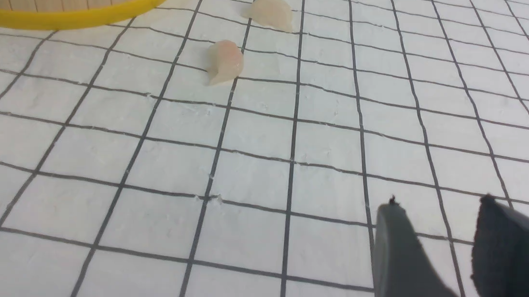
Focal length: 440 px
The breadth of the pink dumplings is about one inch.
